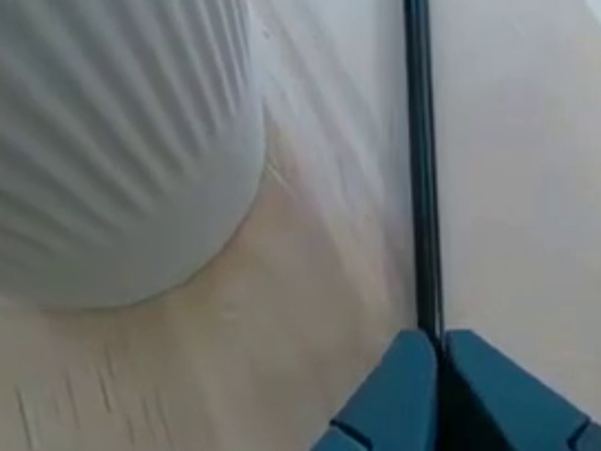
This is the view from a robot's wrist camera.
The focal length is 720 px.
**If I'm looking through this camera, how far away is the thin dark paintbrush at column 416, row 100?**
10.1 cm

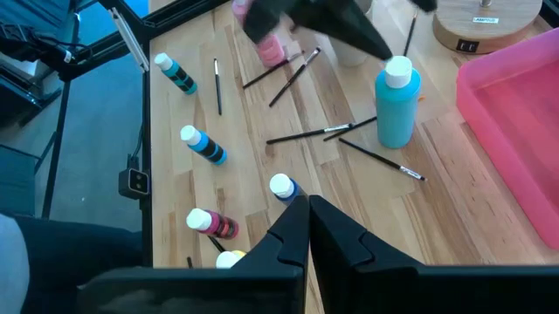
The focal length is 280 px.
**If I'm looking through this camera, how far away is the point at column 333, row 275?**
7.2 cm

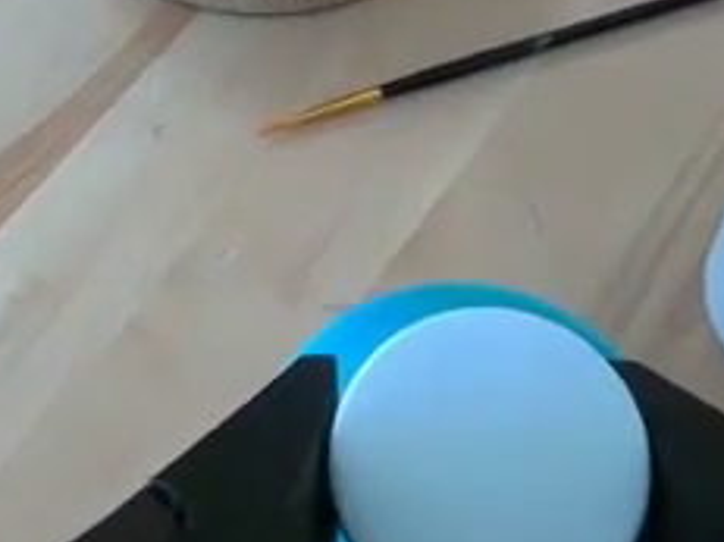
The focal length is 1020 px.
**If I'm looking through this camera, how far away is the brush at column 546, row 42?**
27.9 cm

